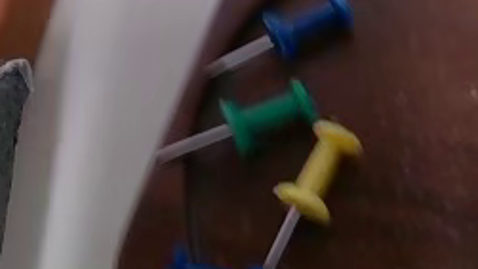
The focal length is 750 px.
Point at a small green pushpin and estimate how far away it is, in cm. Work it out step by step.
Pixel: (246, 124)
Edges: (162, 147), (314, 105)
Size in the image = sqrt((314 - 162)^2 + (147 - 105)^2) = 158 px
Actual size: about 2.4 cm
Depth = focal length * actual size / size in the image = 750 * 2.4 / 158 = 11.4 cm
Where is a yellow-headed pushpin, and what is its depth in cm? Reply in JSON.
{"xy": [336, 140], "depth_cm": 10.9}
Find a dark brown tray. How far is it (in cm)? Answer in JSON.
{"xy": [454, 250], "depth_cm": 10.3}
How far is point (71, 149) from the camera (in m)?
0.123
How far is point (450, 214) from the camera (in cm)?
10.5
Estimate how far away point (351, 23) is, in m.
0.118
